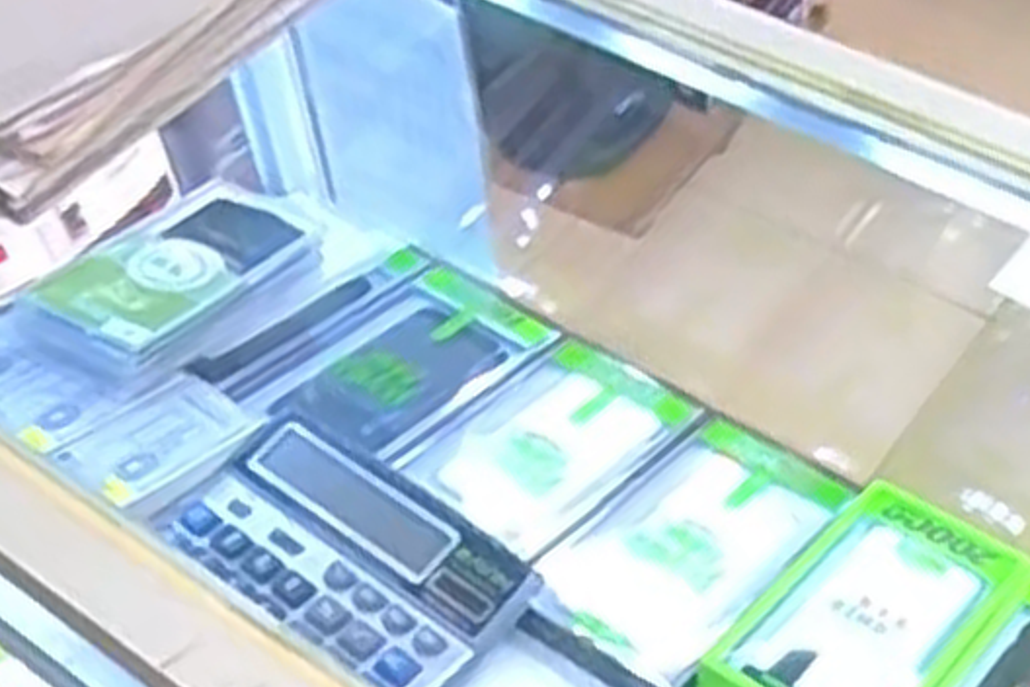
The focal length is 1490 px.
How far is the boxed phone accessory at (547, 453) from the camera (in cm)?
89.8
